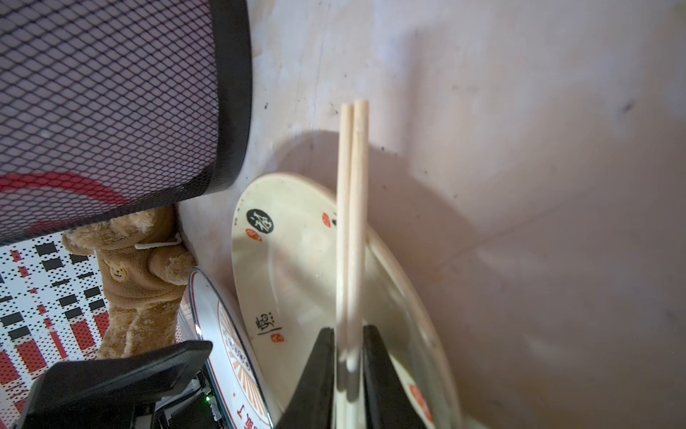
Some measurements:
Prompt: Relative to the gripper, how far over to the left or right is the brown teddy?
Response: 11.1in left

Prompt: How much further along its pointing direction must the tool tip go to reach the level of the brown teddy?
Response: 8.2in

